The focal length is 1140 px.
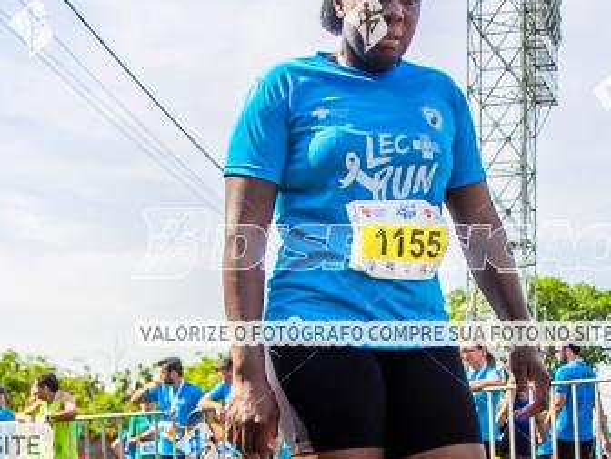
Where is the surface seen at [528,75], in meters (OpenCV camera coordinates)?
(7.99, -5.48, 40.83)

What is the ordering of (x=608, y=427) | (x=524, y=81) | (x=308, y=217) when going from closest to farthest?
(x=308, y=217), (x=608, y=427), (x=524, y=81)

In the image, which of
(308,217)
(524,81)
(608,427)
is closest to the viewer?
(308,217)

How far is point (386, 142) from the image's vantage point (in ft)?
9.10

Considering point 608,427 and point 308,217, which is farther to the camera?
point 608,427

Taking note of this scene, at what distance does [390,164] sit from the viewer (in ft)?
9.12

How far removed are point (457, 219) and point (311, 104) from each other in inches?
24.1

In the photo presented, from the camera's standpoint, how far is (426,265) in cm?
278

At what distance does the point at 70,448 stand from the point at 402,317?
991 centimetres

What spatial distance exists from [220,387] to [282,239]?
8.49m

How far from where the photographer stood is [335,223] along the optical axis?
2699 millimetres

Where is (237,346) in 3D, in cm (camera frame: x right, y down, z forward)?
(-16, 27, 262)

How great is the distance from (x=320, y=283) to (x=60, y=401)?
1062 cm

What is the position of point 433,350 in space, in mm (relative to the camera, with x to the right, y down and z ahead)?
(317, 298, 2775)

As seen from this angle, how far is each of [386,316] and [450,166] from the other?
0.48 m

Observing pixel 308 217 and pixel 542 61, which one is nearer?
pixel 308 217

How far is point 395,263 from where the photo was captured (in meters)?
2.73

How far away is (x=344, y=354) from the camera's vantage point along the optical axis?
2592 mm

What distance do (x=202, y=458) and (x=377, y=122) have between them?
8.75 meters

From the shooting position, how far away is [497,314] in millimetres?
3325

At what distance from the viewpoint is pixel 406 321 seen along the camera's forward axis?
2741mm

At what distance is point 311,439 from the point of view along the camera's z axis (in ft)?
8.33
